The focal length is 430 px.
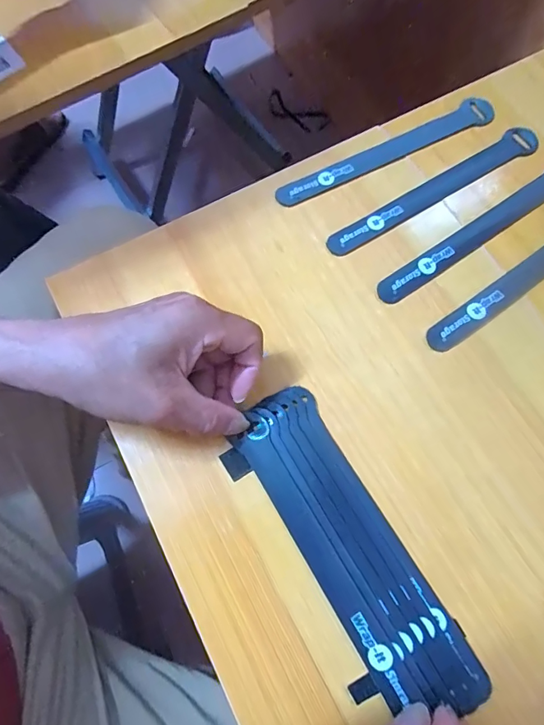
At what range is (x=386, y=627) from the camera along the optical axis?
242mm

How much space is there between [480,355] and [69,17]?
1.689 feet

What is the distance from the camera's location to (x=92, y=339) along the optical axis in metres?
0.230

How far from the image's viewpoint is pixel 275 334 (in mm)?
304

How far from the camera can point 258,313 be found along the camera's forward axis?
12.28 inches

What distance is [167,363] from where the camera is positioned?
233 mm

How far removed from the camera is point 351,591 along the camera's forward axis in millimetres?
251

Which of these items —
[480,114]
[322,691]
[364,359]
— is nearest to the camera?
[322,691]

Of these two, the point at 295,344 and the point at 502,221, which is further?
the point at 502,221

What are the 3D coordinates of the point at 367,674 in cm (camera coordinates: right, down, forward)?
(5.3, 17.4, 24.0)

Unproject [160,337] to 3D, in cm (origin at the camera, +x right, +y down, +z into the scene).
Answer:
(-6.0, -1.3, 23.1)

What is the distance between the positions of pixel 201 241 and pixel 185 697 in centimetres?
34.1

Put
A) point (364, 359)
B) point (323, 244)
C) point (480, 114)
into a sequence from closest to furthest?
point (364, 359) < point (323, 244) < point (480, 114)

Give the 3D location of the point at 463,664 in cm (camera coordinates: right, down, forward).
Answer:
(10.5, 16.5, 23.7)

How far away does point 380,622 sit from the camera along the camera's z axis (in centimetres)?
24.3

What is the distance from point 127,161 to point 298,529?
38.18 inches

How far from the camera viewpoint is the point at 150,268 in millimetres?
332

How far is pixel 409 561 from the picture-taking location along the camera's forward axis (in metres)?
0.257

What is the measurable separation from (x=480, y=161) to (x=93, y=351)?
33.3 centimetres

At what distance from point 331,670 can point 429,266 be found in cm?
27.0

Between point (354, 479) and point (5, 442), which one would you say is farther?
point (5, 442)

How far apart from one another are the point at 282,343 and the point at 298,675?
201 millimetres

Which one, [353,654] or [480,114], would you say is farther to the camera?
[480,114]
